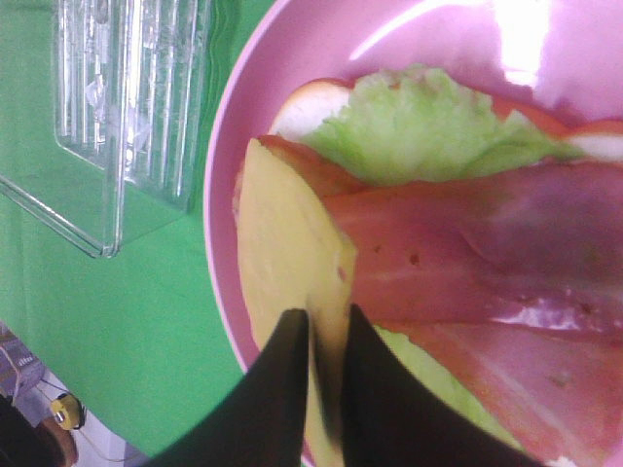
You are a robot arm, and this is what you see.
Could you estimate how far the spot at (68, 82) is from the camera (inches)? ~10.9 in
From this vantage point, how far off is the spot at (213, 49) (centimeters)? ~21.2 cm
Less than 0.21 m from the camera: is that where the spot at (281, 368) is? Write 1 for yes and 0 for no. 1
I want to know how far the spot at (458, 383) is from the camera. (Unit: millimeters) ~148 mm
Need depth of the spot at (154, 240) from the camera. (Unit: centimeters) ~27.1 cm
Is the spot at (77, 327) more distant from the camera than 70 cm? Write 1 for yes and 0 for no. 0
